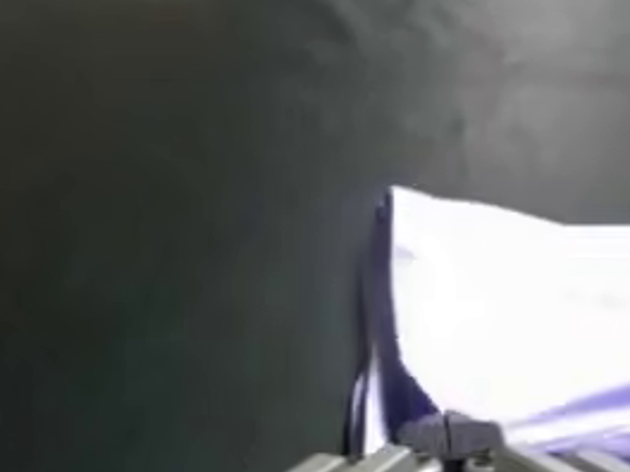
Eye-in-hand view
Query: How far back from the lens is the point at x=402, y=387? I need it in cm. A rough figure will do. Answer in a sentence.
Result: The z-distance from the camera to the point at x=402, y=387 is 27 cm.
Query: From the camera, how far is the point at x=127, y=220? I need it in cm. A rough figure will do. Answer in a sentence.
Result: The point at x=127, y=220 lies at roughly 37 cm from the camera.
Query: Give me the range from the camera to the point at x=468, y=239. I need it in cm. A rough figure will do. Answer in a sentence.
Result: The point at x=468, y=239 is at a depth of 33 cm.
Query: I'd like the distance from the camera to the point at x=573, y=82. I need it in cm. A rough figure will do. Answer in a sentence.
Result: The range from the camera to the point at x=573, y=82 is 46 cm.
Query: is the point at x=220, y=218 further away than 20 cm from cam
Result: yes
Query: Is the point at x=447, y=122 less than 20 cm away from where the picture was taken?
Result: no
